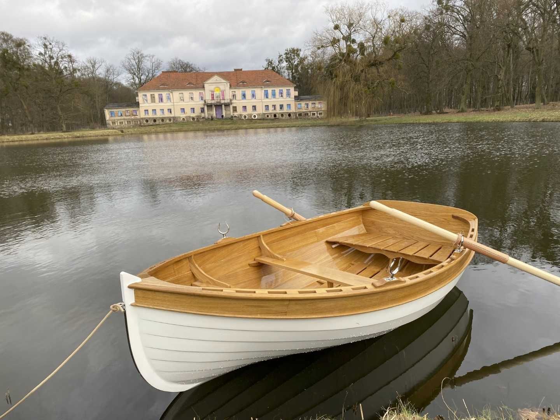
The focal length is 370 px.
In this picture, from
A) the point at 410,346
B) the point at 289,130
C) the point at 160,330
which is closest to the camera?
the point at 160,330

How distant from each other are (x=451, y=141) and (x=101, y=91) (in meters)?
69.1

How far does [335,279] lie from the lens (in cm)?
443

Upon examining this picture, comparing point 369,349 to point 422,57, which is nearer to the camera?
point 369,349

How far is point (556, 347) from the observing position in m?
4.68

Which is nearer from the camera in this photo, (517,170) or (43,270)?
(43,270)

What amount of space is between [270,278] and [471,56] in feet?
151

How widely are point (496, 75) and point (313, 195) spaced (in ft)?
135

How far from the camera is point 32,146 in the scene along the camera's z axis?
40.0 meters

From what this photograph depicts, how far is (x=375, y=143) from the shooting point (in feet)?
84.7

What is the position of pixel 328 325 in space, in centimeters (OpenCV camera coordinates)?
(51, 121, 389)

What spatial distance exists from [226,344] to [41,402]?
7.60 ft

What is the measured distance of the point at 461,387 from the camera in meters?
4.14

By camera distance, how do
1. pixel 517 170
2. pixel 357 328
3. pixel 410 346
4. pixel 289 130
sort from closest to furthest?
pixel 357 328 → pixel 410 346 → pixel 517 170 → pixel 289 130

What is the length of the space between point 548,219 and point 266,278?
311 inches

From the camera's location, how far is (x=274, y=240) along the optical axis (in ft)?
18.8

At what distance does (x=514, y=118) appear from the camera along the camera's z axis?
33.7 metres

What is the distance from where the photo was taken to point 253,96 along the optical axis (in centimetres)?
7031

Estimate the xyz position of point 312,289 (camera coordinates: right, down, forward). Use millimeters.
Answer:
(327, 796, 3756)

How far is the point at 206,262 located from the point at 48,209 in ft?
34.4

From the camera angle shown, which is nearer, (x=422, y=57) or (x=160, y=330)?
(x=160, y=330)

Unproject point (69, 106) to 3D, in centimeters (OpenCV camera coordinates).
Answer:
(-3480, -1713, 6169)

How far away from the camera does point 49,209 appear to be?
12.8m
